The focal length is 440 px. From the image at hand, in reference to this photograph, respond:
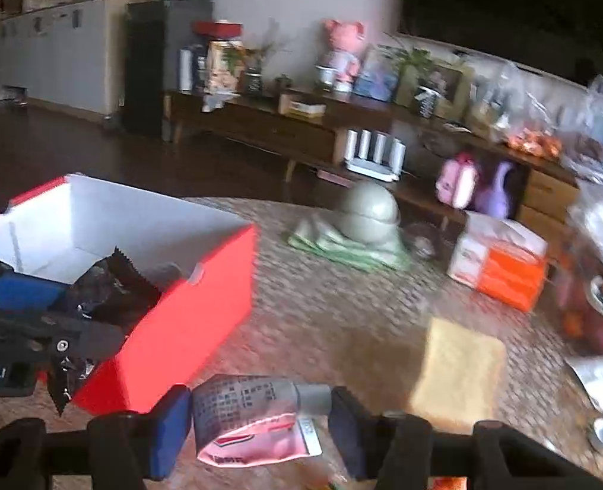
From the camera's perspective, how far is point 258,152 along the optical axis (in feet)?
8.302

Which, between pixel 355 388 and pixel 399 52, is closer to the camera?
pixel 355 388

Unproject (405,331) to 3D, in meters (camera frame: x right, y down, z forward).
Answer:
(0.119, 0.096, 0.487)

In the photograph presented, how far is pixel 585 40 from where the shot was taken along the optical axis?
1350 millimetres

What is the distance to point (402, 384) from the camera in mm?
410

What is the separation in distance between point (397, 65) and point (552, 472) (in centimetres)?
210.6

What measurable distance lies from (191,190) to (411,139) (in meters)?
1.050

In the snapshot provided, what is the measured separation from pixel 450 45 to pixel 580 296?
1.572 meters

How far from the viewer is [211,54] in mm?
2232

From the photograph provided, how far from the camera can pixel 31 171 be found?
212.6 centimetres

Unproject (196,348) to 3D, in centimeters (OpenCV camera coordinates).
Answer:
(-9.2, 9.1, 37.5)

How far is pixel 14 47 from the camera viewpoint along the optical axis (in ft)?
11.377

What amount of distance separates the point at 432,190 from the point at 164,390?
1.728 m

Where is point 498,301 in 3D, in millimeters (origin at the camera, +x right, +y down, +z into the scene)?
(275, 71, 568)

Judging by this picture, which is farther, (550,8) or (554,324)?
(550,8)

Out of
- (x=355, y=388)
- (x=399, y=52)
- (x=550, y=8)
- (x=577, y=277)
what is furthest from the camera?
(x=399, y=52)

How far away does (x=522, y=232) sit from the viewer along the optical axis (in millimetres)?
548

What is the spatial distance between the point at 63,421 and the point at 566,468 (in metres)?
0.362

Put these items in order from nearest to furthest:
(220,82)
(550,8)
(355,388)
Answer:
(355,388)
(550,8)
(220,82)

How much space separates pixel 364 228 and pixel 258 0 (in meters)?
2.192

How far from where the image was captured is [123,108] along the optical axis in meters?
2.760

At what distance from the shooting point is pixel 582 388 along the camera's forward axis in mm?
429

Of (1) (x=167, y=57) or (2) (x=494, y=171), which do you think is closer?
(2) (x=494, y=171)
